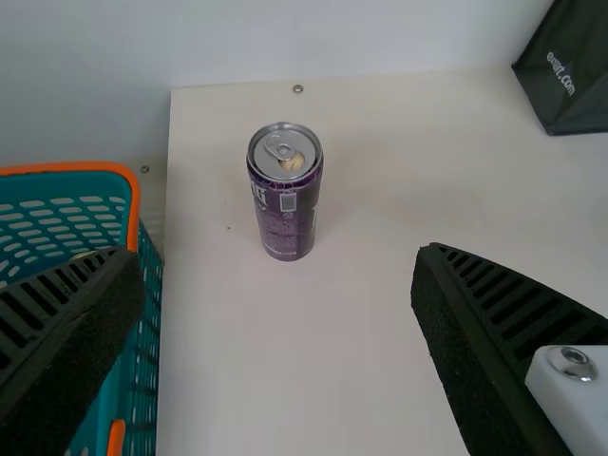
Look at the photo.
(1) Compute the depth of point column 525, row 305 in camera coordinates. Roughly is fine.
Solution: 0.08m
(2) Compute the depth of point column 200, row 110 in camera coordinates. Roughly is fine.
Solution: 0.48m
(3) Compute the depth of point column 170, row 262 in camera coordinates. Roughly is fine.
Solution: 0.39m
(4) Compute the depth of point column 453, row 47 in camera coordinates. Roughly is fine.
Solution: 0.50m
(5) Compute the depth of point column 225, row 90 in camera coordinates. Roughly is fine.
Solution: 0.50m
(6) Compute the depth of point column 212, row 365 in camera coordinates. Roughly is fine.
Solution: 0.35m
